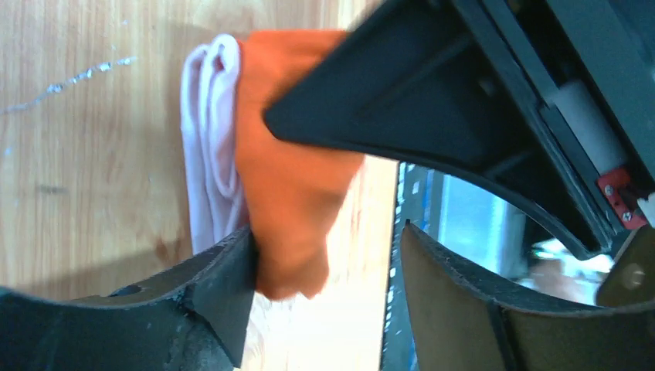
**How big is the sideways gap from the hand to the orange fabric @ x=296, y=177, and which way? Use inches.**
0.5 in left

